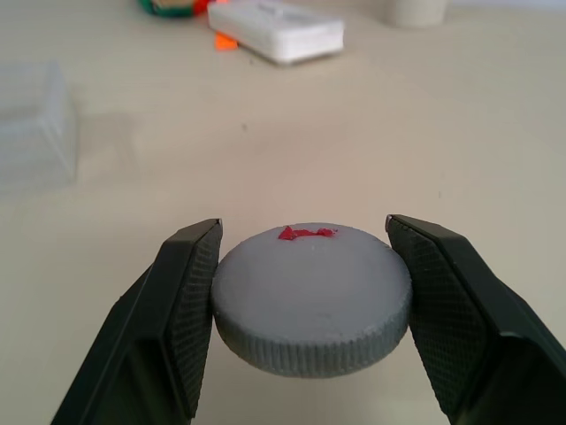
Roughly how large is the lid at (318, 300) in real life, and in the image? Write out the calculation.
Real size ≈ 4.3 cm
Edge pixels: (212, 300), (410, 300)
Size in pixels = 410 − 212 = 198 px
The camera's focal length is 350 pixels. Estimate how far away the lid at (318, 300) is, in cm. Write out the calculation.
Distance = focal length × real size / size in pixels = 350 × 4.3 / 198 = 7.6 cm
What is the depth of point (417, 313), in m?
0.079
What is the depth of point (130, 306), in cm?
6.3
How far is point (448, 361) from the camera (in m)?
0.067
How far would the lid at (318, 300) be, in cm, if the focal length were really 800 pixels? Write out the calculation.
Distance = focal length × real size / size in pixels = 800 × 4.3 / 198 = 17.4 cm
